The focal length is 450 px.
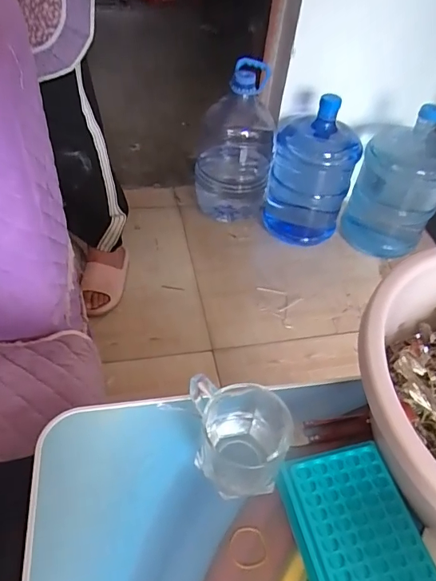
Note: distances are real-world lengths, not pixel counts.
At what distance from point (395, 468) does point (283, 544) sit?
4.93 inches

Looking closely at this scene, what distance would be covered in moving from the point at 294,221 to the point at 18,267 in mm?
1040

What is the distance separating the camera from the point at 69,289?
0.708 m

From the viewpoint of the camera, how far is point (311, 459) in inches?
15.86

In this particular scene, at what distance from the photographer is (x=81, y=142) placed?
95.7 cm

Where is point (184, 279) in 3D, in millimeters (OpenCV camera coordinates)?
(-94, -31, 1282)

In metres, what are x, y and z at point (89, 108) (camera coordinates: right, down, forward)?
(-0.285, -0.401, 0.997)

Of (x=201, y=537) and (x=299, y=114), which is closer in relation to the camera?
(x=201, y=537)

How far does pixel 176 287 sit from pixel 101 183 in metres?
0.343

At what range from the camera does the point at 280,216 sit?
1.452 metres

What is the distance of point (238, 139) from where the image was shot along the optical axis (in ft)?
4.354

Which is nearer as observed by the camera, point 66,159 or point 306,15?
point 66,159

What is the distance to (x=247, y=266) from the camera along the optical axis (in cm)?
135.1

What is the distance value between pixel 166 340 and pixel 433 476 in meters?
0.869

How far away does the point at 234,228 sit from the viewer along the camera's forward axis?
4.779 ft

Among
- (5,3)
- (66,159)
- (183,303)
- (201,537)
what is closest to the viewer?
(201,537)

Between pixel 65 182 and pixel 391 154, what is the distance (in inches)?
37.50

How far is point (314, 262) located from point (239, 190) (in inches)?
12.46

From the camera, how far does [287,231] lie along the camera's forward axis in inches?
56.67

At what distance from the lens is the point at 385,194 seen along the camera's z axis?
1440 mm

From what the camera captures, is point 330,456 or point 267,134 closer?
point 330,456

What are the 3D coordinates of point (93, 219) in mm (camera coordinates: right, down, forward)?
(-339, -195, 1235)

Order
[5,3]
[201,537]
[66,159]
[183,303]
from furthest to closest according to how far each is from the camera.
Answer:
[183,303], [66,159], [5,3], [201,537]
